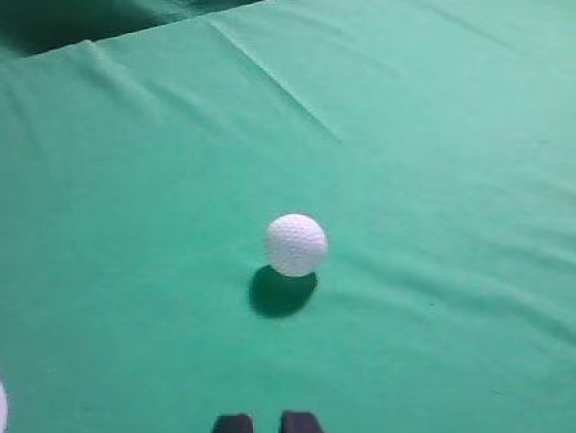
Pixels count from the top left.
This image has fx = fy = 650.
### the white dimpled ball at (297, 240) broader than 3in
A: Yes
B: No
B

